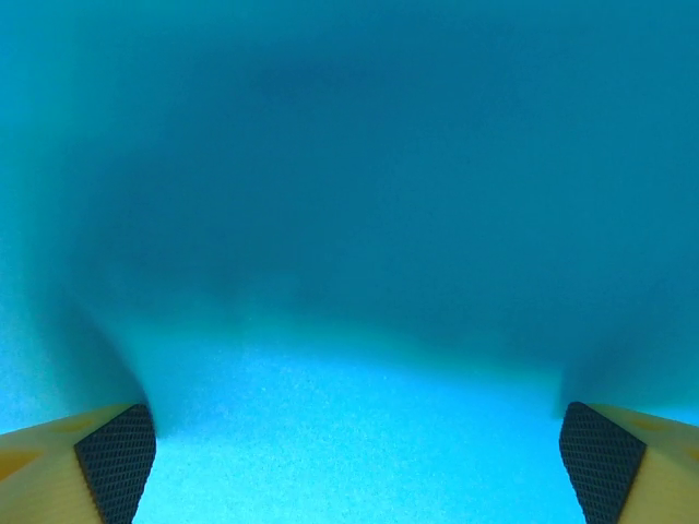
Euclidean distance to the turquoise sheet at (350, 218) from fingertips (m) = 0.046
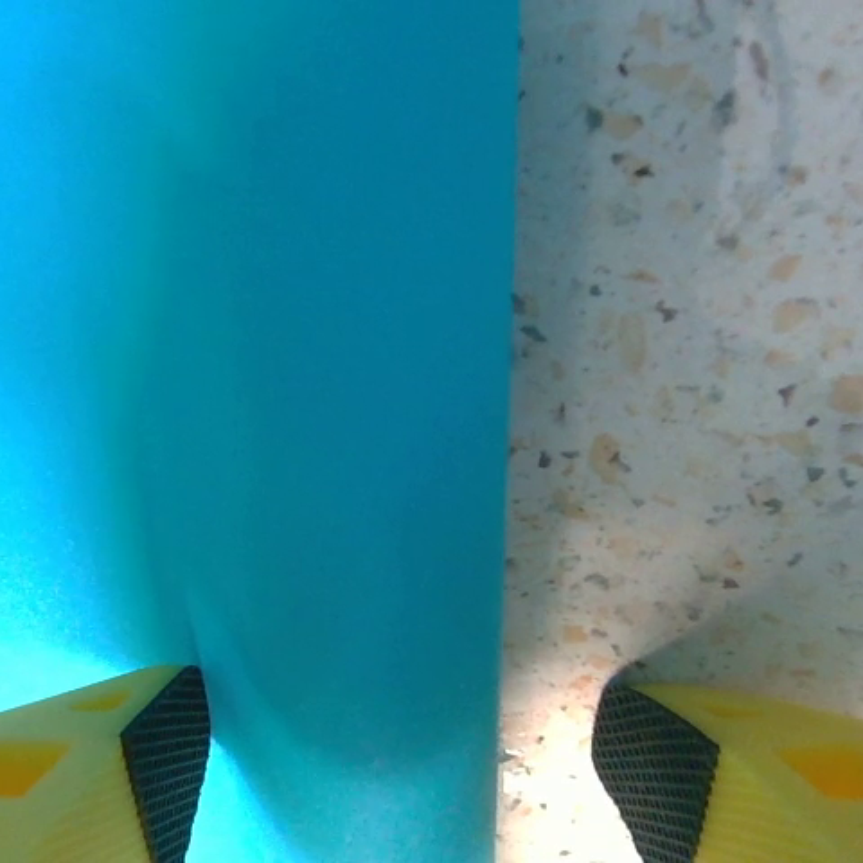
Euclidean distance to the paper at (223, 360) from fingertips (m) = 0.051
